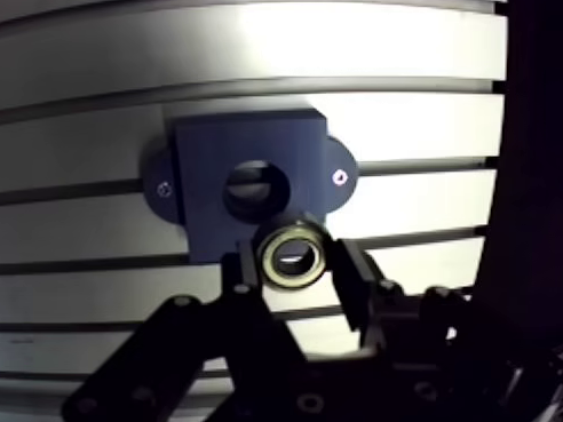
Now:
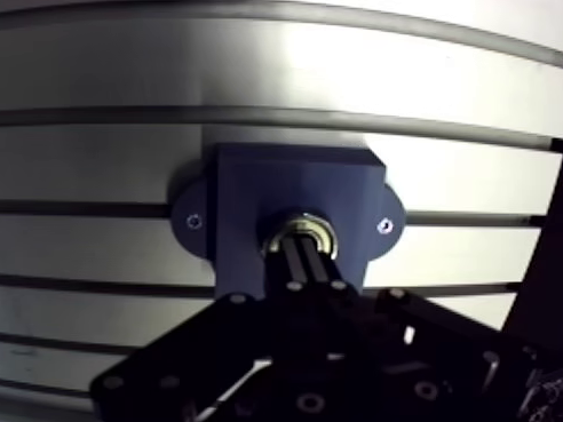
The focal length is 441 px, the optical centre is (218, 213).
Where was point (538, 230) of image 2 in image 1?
[494, 171]
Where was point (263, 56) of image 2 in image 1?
[206, 37]
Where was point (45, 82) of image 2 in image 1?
[21, 83]
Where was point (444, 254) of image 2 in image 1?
[403, 201]
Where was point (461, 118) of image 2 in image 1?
[396, 71]
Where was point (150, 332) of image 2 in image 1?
[140, 306]
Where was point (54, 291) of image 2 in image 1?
[46, 274]
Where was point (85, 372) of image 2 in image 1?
[84, 354]
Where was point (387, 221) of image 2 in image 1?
[340, 173]
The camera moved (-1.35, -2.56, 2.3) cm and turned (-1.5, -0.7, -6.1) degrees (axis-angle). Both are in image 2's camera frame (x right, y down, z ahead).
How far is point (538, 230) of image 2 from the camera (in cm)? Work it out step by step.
Same point in image 1: (494, 171)
Lens distortion: too large to triangulate
Depth ≈ 22.3 cm
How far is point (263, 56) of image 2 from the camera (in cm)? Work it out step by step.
Same point in image 1: (206, 37)
Lens distortion: too large to triangulate
Depth ≈ 18.6 cm
